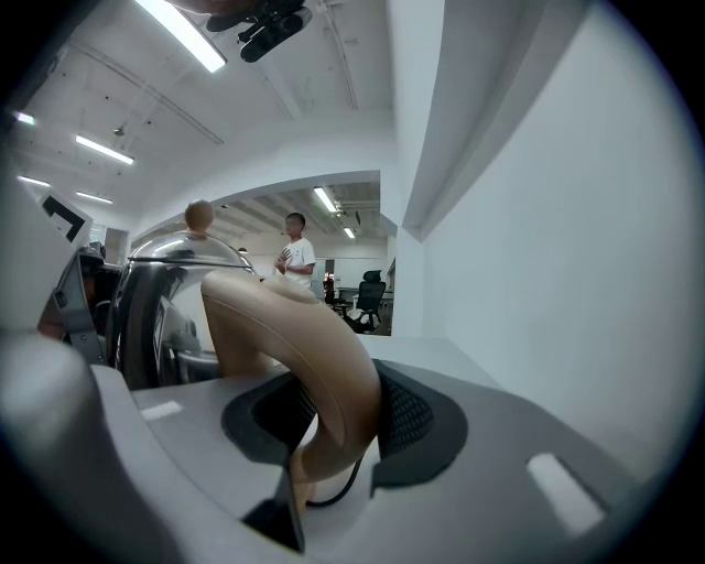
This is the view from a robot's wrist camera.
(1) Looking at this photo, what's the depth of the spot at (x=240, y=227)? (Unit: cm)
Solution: About 479.6 cm.
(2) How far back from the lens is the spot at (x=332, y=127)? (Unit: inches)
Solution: About 61.6 in.
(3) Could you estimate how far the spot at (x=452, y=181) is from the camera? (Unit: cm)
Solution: About 58.5 cm.
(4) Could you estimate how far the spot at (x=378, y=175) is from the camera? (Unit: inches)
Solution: About 61.5 in.
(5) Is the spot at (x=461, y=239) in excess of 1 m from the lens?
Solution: No.
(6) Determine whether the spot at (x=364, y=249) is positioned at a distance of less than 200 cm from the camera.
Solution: No.
